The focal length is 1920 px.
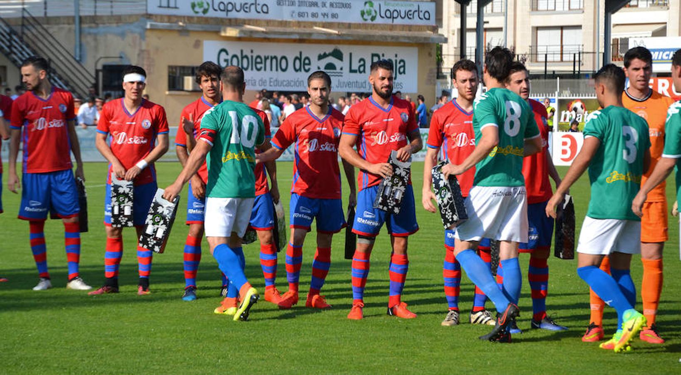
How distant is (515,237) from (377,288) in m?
5.69

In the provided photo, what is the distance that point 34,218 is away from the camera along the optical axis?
63.2 ft

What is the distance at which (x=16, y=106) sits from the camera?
1903 centimetres

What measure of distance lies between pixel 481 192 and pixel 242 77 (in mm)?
2841

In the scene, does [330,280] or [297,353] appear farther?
[330,280]

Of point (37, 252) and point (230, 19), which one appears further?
point (230, 19)

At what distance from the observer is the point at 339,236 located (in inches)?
1146

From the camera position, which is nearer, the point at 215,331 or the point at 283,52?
the point at 215,331

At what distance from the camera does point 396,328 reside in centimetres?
1569

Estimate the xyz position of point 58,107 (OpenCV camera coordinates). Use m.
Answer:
(-2.84, -0.81, 19.31)

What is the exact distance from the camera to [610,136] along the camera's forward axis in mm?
13672

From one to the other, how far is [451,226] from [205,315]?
10.6 ft

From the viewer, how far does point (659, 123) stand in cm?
1509

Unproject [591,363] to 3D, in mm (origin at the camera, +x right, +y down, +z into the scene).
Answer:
(1714, 1202, 13094)

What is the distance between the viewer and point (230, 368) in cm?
1280

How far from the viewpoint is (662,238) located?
14680mm

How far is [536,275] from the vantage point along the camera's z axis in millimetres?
15820

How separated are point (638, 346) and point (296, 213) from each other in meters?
4.32

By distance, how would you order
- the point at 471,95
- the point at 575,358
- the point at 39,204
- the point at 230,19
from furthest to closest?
the point at 230,19, the point at 39,204, the point at 471,95, the point at 575,358

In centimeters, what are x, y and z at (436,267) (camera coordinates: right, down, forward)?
(113, 94, 2270)

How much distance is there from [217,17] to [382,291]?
5709 centimetres

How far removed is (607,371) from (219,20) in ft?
211

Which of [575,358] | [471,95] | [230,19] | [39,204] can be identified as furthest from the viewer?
[230,19]
